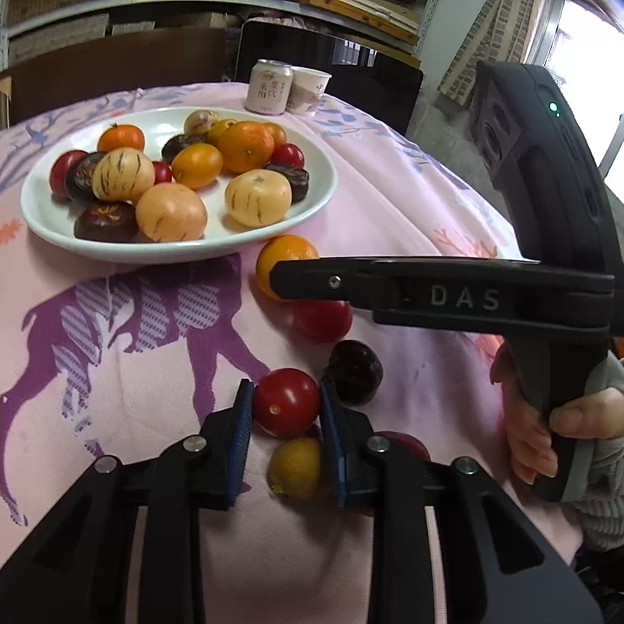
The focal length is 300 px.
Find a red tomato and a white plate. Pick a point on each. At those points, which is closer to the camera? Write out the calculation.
Red tomato: pixel (285, 402), depth ≈ 11.0 cm
White plate: pixel (50, 220), depth ≈ 15.0 cm
Comparison: 11.0 < 15.0
Closer: red tomato
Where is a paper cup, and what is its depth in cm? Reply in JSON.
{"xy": [309, 83], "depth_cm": 36.2}
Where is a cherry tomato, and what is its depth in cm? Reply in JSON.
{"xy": [288, 154], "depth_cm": 22.0}
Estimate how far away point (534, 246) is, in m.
0.089
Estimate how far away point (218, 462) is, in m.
0.073
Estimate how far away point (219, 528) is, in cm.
9.6
